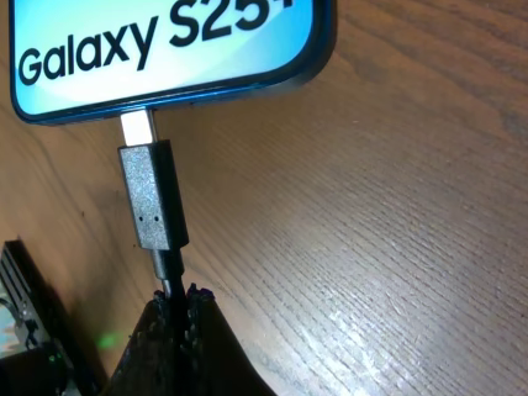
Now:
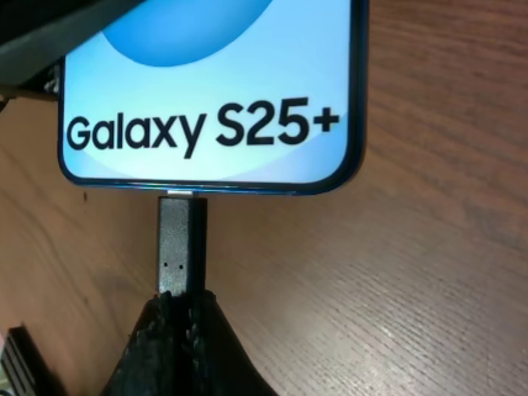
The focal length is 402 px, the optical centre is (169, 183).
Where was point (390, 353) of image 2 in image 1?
[395, 266]
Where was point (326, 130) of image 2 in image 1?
moved
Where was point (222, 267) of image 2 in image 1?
[226, 179]
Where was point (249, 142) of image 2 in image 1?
moved
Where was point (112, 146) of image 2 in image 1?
moved
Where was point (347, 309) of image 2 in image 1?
[355, 222]
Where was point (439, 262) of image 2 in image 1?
[463, 174]
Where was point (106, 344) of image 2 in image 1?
[102, 257]
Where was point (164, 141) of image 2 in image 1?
moved
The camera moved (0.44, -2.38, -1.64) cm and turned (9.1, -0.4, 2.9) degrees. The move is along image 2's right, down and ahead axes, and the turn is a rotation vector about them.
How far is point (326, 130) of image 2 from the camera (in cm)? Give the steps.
Same point in image 1: it moved, so can't triangulate
Estimated depth ≈ 7.5 cm
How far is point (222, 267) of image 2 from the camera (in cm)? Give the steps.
Same point in image 1: (226, 179)
Lens distortion: small
Corrected for the turn = (226, 179) rotated by (-9.1, 0.4, -2.9) degrees = (231, 240)
Parallax in y = 240 − 267 = -27 px
Pixels from centre = 240 − 183 = 57 px
Depth = (focal length × move down − pixels from centre × move ahead) / parallax = (402 × (-2.38) − 57 × (-1.64)) / (-27) = (-956.76 − (-93.48)) / (-27) = -863.28 / (-27) = 32.0 cm
